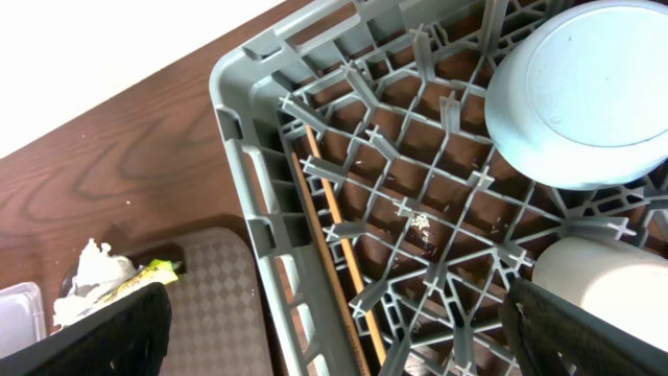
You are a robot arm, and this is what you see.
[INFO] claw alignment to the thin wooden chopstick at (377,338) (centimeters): right 3.9, down 16.7
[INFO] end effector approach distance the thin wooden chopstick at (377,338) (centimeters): 13.7
